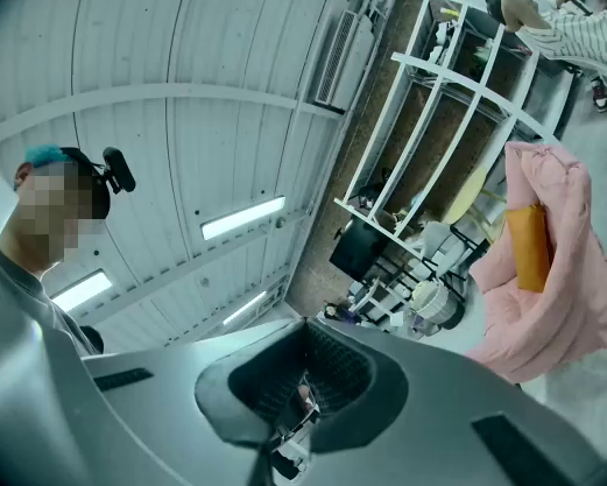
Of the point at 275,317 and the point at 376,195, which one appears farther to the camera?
the point at 275,317

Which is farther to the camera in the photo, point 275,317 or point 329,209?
point 275,317

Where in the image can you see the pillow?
(529, 246)

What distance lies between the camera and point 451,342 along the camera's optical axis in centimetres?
121.3

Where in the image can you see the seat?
[559,302]

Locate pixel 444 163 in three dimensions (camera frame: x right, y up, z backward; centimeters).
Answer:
(144.8, 80.3, -142.0)

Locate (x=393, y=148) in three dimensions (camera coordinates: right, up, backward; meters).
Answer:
(1.289, 1.353, -2.181)

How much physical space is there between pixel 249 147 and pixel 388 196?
2041mm

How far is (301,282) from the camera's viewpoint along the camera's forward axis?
16.531 ft

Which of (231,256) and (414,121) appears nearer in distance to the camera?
(414,121)

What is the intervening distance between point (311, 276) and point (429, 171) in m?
3.546

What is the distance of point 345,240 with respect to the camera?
2926 millimetres

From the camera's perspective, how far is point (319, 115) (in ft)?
7.648

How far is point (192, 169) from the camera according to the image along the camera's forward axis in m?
1.516

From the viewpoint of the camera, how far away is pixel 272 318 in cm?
537.6

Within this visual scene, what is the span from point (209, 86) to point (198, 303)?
10.673ft

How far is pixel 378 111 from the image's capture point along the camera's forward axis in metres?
2.074

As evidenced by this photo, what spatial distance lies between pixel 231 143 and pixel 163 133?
70.1 centimetres

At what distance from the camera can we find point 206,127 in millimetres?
1352
